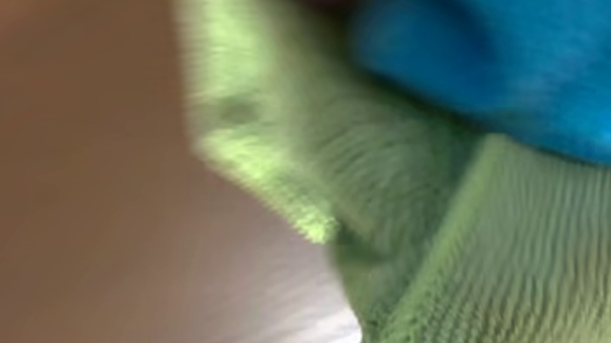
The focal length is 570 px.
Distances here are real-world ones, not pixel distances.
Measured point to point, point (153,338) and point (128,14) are 0.13 m apart.
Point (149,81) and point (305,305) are 0.10 m apart.
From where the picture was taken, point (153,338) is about 0.24 m away.
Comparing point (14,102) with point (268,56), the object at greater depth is point (14,102).
